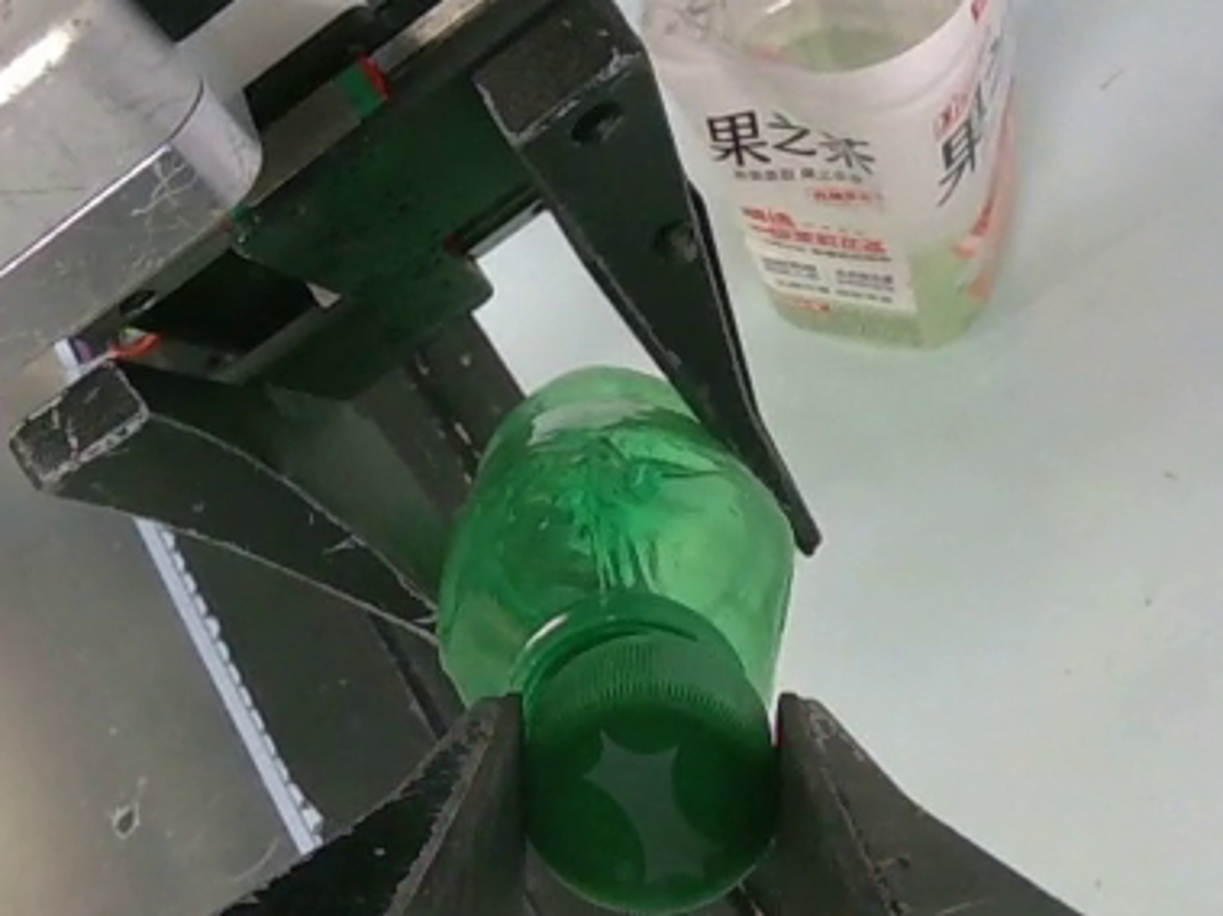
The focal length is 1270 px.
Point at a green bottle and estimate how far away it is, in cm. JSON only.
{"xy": [643, 666], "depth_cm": 13.5}
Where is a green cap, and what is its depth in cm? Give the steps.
Pixel: (653, 762)
Opposite edges: (650, 630), (650, 914)
Apparent span = 914 - 630 = 284 px
Physical span ≈ 3.0 cm
Distance = focal length * physical span / apparent span = 1270 * 3.0 / 284 = 13.4 cm
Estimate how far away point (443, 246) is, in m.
0.222
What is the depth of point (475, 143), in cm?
19.1
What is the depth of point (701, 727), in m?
0.132
